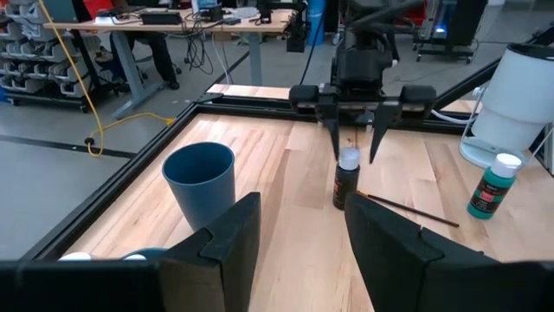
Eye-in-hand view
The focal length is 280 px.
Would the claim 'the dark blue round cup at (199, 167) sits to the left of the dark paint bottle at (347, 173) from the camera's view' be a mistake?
no
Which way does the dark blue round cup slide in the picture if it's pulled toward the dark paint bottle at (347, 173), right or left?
right
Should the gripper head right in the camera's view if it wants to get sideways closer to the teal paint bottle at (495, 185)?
yes
